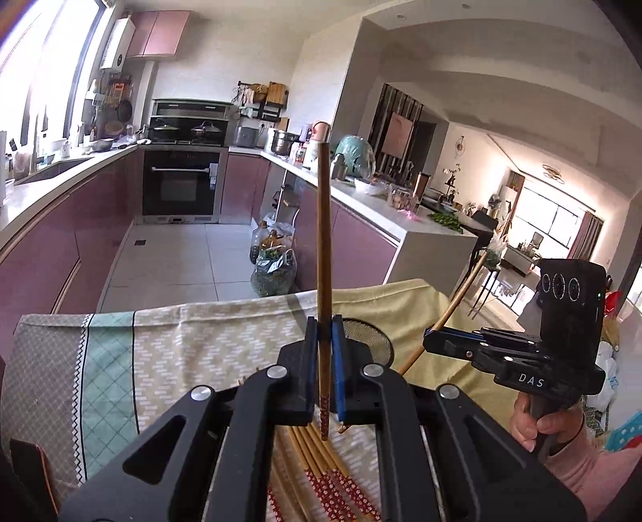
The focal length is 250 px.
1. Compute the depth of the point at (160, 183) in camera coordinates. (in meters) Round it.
~1.8 m
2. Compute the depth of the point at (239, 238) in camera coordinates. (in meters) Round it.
~2.2 m
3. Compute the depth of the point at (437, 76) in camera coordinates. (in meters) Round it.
~2.0 m
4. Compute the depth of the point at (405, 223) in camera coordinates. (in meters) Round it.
~0.9 m
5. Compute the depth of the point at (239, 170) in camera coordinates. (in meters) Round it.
~2.2 m
